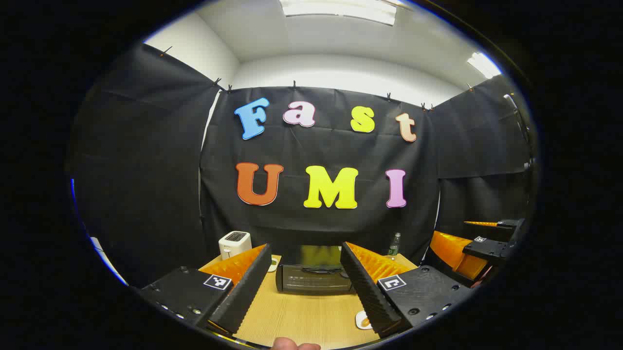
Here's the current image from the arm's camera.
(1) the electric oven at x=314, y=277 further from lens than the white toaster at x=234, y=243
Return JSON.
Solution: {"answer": false}
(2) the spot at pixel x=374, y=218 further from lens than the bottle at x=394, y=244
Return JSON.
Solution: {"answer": true}
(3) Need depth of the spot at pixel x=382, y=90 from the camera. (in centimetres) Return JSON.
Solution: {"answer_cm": 96.9}
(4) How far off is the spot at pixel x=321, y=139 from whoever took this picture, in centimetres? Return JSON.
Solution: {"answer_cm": 92.3}
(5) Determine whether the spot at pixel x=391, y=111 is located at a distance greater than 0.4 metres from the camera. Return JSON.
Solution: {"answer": true}
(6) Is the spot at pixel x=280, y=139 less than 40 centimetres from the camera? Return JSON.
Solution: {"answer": false}
